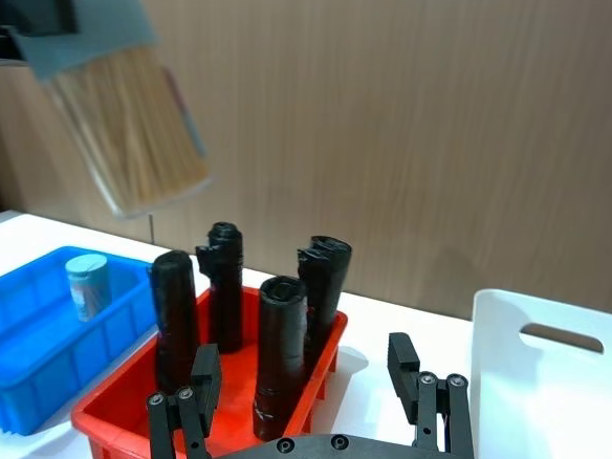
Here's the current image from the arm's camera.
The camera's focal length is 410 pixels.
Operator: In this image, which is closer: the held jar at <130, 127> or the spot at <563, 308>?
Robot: held jar at <130, 127>
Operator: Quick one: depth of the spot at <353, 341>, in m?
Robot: 0.547
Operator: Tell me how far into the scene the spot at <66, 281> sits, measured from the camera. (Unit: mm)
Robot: 580
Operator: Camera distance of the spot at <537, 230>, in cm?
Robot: 52.7
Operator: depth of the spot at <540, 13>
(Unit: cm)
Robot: 44.7
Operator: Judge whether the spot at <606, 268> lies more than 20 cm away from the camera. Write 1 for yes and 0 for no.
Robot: 1
